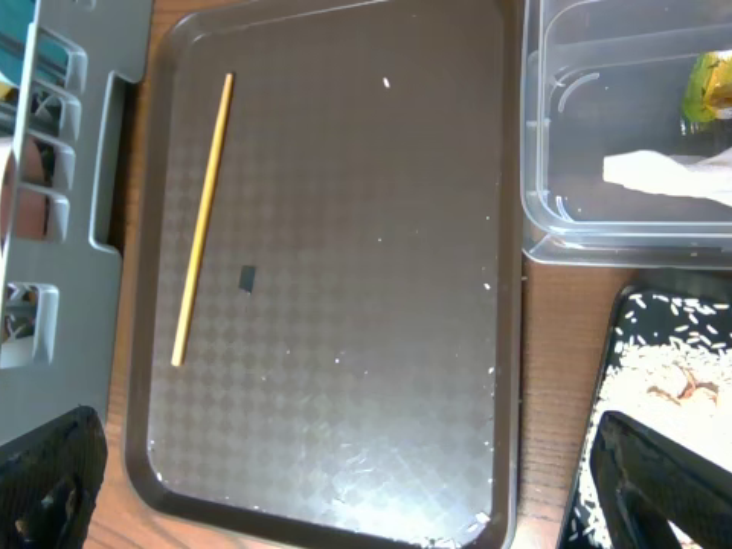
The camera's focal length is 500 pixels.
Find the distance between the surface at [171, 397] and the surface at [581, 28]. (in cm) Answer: The surface at [171, 397] and the surface at [581, 28] sit about 39.4 cm from each other.
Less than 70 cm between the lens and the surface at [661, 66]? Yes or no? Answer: Yes
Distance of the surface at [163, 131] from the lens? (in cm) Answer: The z-distance from the camera to the surface at [163, 131] is 41.2 cm.
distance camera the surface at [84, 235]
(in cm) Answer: The image puts the surface at [84, 235] at a depth of 38.4 cm.
